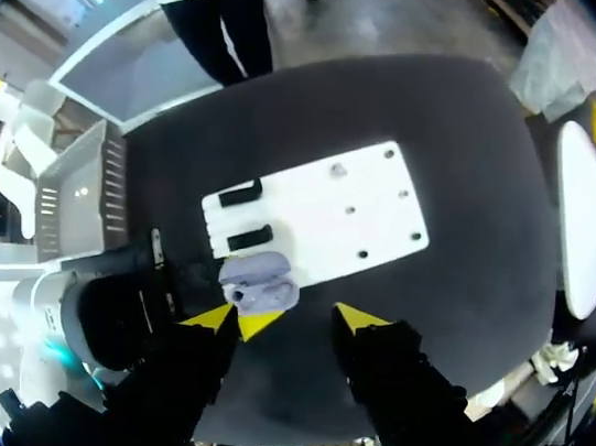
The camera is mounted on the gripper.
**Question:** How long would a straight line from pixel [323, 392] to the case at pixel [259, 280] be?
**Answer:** About 27.3 cm.

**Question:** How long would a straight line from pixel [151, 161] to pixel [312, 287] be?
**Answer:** About 33.9 cm.

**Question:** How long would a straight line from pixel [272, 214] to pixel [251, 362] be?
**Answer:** About 22.5 cm.

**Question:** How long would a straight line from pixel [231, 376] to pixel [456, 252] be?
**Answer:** About 39.5 cm.

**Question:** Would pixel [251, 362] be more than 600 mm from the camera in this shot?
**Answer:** No.

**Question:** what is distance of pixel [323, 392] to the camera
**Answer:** About 28.9 cm.

